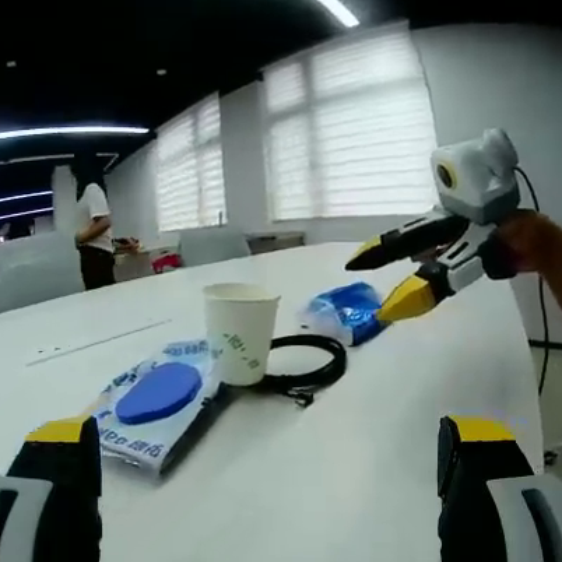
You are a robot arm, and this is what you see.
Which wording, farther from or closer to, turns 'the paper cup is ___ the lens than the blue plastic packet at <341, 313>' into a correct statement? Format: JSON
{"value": "closer to"}
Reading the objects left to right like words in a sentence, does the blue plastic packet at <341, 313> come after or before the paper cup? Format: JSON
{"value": "after"}
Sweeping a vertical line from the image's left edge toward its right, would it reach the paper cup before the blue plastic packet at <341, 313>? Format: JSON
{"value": "yes"}
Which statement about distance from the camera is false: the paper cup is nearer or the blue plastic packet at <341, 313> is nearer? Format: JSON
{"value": "the blue plastic packet is nearer"}
